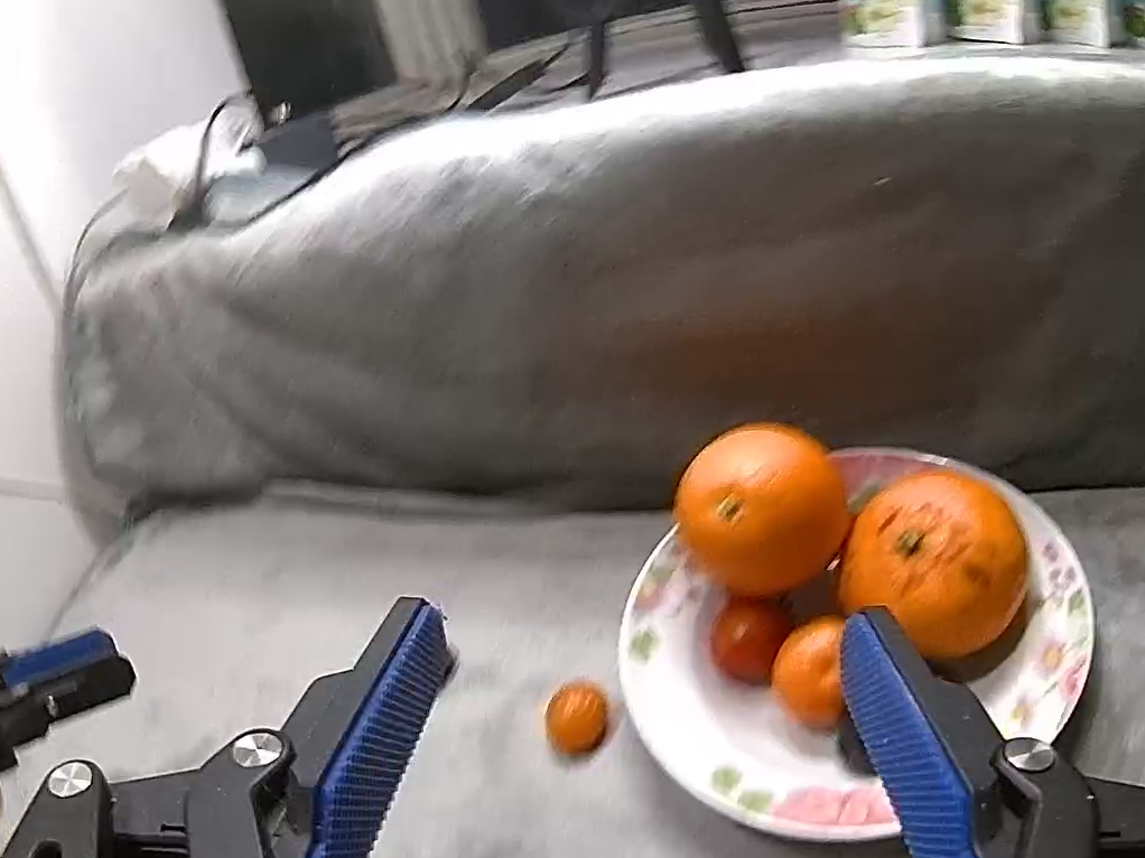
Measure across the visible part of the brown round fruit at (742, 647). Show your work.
True span ~ 3.2 cm
Endpoints: (729, 677), (765, 600)
Span in the image = sqrt((765 - 729)**2 + (677 - 600)**2) = 85 px
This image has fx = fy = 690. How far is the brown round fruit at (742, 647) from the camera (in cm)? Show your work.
Depth = focal length * true span / span in the image = 690 * 3.2 / 85 = 26.0 cm
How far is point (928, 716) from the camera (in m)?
0.083
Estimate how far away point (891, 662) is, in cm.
9.7
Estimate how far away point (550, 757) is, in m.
0.252
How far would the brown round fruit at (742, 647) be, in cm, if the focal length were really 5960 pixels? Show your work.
Depth = focal length * true span / span in the image = 5960 * 3.2 / 85 = 224.4 cm
